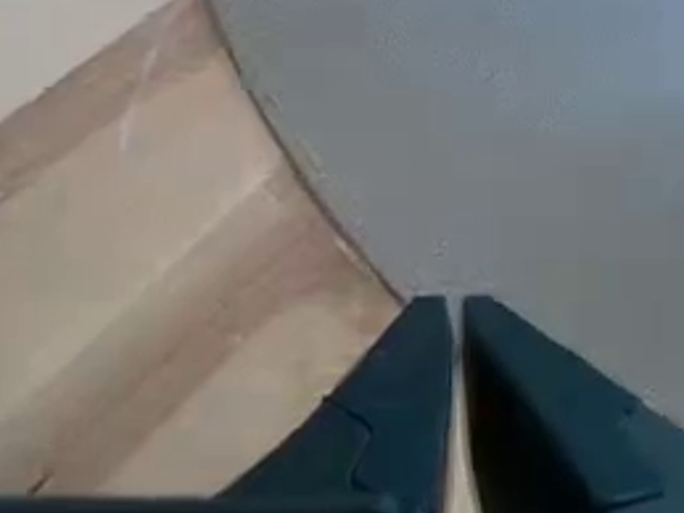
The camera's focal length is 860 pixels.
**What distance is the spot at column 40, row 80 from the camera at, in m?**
0.174 metres.

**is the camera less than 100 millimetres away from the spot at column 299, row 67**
No.

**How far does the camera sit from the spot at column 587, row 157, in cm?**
20.1 centimetres.

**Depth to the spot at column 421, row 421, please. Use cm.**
7.1 centimetres.

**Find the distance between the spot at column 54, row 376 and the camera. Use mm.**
154 millimetres.

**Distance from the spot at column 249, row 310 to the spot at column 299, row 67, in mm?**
58 millimetres.

